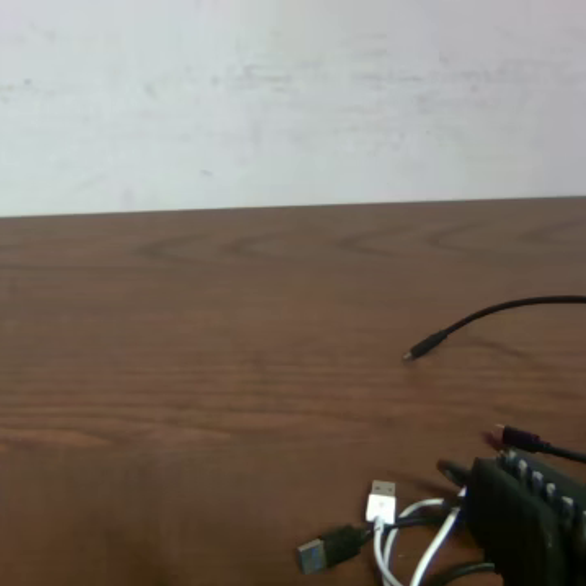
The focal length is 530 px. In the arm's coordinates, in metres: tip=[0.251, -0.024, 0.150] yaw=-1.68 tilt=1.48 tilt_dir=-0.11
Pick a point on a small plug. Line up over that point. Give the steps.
Small plug: at (337, 546)
Where the gripper would land: below the picture
Offset right in the picture ≈ 0.049 m
Offset up in the picture ≈ 0.087 m
Picture right, in the arm's axes = (cos(yaw), sin(yaw)) = (cos(-1.68), sin(-1.68)) = (-0.109, -0.994)
Picture up, in the arm's axes = (-sin(yaw), cos(yaw)) = (0.994, -0.109)
Move = offset right × picture right + offset up × picture up = 0.049 × (-0.109, -0.994) + 0.087 × (0.994, -0.109) = (0.081, -0.058) m
Target = tip + move = (0.251, -0.024) + (0.081, -0.058) = (0.332, -0.082) m
Length of the move = √(0.081² + (-0.058)²) = 0.100 m
Already lined up (within 0.02 m)? 0.100 ≥ 0.02, so no
